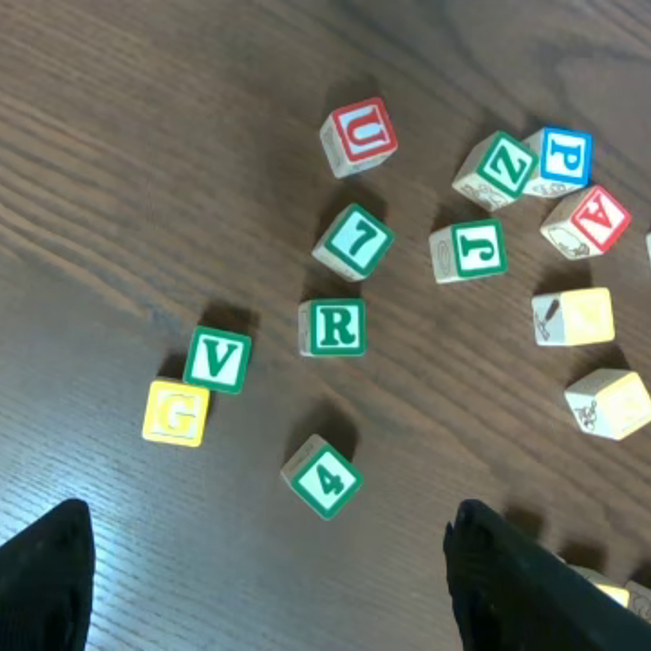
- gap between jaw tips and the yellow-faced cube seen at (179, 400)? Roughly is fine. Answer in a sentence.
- The distance from the fingertips to the yellow-faced cube seen at (179, 400) is 0.21 meters.
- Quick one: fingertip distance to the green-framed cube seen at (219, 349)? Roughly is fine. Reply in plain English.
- Straight-line range from the fingertips to the green-framed cube seen at (219, 349): 0.21 meters.
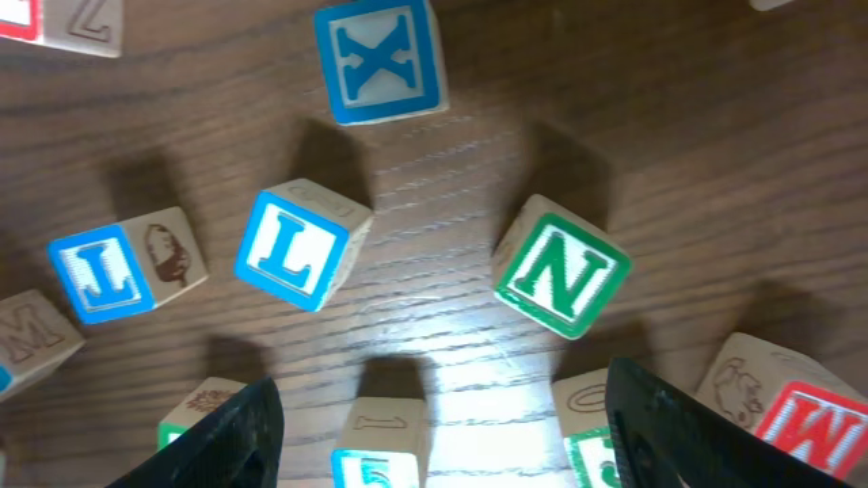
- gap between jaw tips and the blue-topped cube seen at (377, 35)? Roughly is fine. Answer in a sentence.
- The distance from the fingertips to the blue-topped cube seen at (377, 35) is 0.09 meters.
